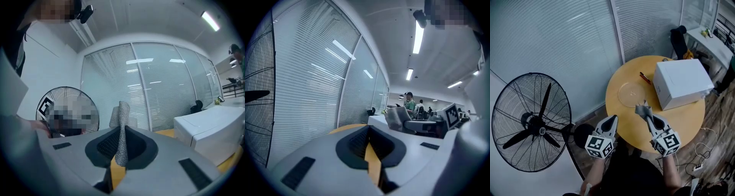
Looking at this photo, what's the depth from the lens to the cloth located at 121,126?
9.7 cm
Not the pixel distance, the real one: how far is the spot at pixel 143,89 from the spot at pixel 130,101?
25.1 cm
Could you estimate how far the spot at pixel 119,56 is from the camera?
91.2 cm
